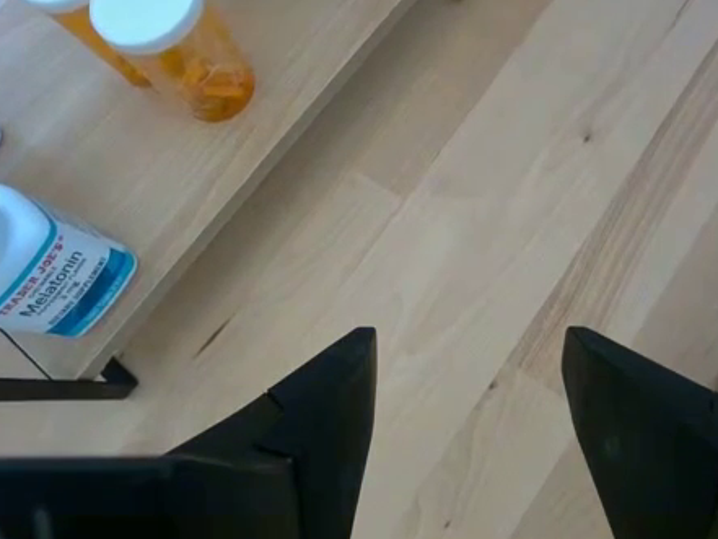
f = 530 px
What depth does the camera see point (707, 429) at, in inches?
approx. 2.3 in

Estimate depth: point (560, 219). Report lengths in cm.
approx. 27.4 cm

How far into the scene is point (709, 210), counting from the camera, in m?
approx. 0.258 m

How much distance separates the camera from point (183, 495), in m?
approx. 0.041 m

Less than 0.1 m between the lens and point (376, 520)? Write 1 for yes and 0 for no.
0

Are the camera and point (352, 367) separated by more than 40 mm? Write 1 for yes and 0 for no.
1

